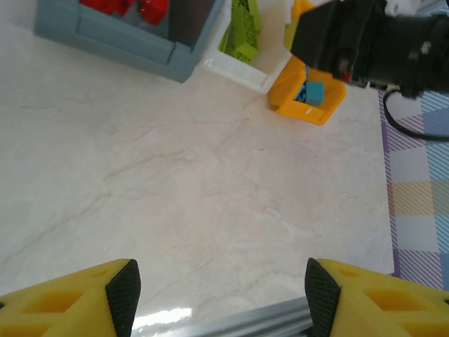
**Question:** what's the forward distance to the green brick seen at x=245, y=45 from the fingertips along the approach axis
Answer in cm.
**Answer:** Around 34.7cm to go.

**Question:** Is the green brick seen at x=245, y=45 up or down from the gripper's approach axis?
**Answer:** Move the gripper up.

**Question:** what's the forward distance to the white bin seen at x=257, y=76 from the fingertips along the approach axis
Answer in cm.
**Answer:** Around 34.6cm to go.

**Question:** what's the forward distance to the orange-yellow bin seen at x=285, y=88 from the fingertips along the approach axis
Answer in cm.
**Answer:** Around 36.6cm to go.

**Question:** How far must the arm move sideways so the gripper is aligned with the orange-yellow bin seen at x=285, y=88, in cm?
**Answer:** Roughly 10.1cm to the right.

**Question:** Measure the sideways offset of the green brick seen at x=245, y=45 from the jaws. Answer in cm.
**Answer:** It comes to 3.5cm to the right.

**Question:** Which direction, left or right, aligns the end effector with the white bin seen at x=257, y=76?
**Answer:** For the white bin seen at x=257, y=76, it's right.

